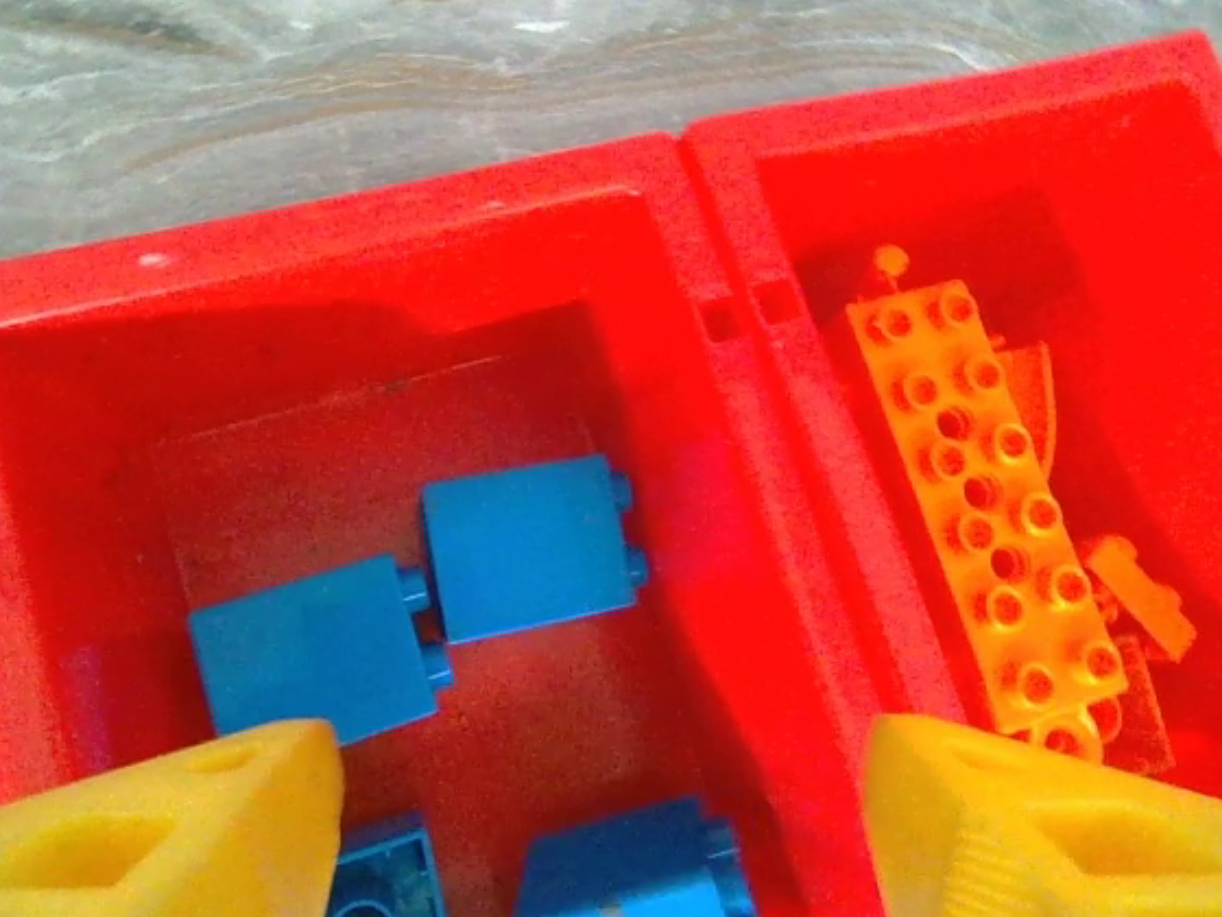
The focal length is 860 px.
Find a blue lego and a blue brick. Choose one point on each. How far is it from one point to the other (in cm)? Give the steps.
Blue lego: pixel (529, 553), depth: about 17.0 cm
Blue brick: pixel (636, 891), depth: about 15.4 cm
Offset across the image: about 6.3 cm
Depth offset = 17.0 - 15.4 = 1.6 cm
Straight-line distance = sqrt(offset across the image^2 + depth offset^2) = sqrt(6.3^2 + 1.6^2) = 6.5 cm
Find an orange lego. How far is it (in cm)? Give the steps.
Location: (1020, 586)
Edge pixels: (932, 545), (1055, 500)
Span in the image = sqrt((1055 - 932)^2 + (545 - 500)^2) = 131 px
True span: about 2.8 cm
Distance = focal length * true span / span in the image = 860 * 2.8 / 131 = 18.4 cm
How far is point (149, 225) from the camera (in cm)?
20.1
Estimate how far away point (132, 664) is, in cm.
14.0
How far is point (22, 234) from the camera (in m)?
0.195
